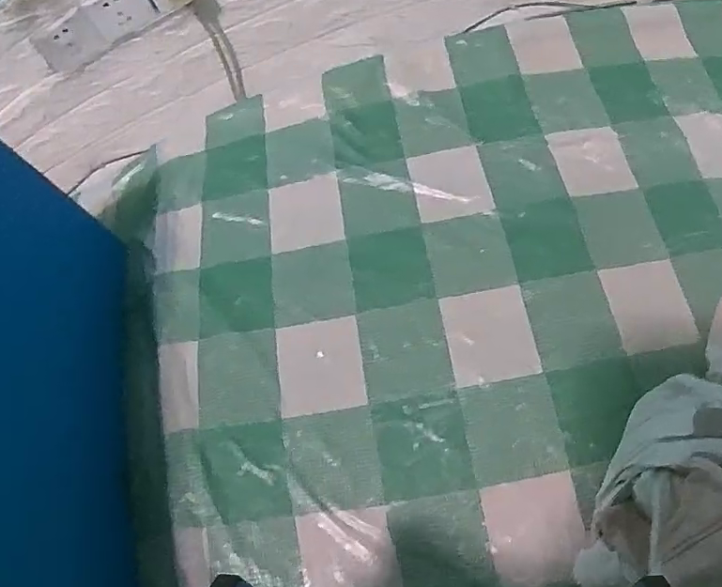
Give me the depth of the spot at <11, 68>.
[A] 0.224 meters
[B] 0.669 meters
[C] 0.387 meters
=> [B]
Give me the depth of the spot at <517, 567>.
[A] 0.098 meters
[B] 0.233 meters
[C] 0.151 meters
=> [C]
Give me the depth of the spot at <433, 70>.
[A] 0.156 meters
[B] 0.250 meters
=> [B]
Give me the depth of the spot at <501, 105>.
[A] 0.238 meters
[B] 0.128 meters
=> [A]
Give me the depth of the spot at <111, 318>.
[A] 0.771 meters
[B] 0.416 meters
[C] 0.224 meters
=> [C]
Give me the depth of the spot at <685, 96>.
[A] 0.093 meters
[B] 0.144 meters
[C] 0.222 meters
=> [C]
